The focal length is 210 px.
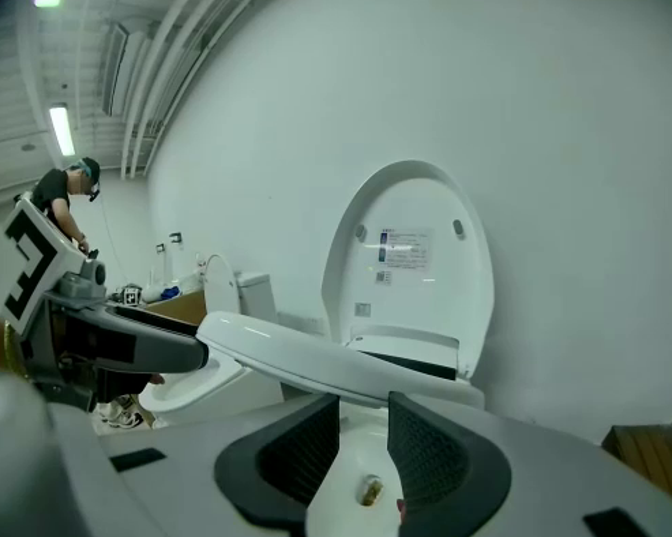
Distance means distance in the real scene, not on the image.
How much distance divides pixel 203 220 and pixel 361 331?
62.88 inches

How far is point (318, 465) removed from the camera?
0.241 ft

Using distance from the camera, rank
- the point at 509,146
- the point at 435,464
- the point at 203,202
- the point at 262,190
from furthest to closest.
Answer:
1. the point at 203,202
2. the point at 262,190
3. the point at 509,146
4. the point at 435,464

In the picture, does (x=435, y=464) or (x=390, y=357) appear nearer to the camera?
(x=435, y=464)

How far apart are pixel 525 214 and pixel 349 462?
2.724ft

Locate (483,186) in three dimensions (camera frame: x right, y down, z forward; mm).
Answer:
(379, -229, 448)

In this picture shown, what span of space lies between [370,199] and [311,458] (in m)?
0.588

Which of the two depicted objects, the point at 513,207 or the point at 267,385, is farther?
the point at 267,385

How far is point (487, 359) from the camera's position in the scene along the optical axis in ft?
1.595

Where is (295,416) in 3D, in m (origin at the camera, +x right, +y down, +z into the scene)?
(-0.018, 0.060, 0.072)

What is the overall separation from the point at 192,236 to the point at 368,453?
2.115 m

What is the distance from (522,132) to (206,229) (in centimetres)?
188.3

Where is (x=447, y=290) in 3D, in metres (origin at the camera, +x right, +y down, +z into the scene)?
(0.271, 0.051, 0.452)

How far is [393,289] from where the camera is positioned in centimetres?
53.2

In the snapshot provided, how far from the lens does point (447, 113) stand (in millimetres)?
467

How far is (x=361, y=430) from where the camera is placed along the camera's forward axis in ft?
1.592

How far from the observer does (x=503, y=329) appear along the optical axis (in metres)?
0.452

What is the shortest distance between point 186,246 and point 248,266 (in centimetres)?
133.4

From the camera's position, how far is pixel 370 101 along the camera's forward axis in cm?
59.9

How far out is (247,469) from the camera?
0.040 m

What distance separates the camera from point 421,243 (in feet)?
1.634

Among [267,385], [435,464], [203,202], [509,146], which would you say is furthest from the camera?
[203,202]

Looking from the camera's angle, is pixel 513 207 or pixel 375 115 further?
pixel 375 115
